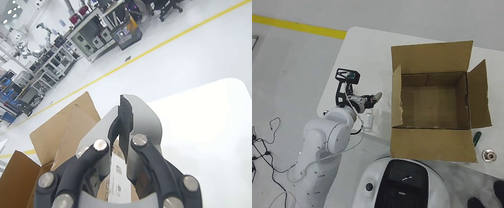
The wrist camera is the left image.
| the surface at (x=130, y=60) distance to camera (metres) | 2.48 |
| farther from camera (the box at (x=22, y=183) vs the surface at (x=147, y=22)) | surface at (x=147, y=22) |
| excess range of the surface at (x=5, y=7) relative to the surface at (x=242, y=106) (metres) | 4.80 |
| the surface at (x=106, y=53) z distance from camera (metres) | 3.51 |
| the surface at (x=163, y=39) depth estimate (metres) | 2.22 |
| the surface at (x=145, y=86) camera distance (metres) | 1.78 |
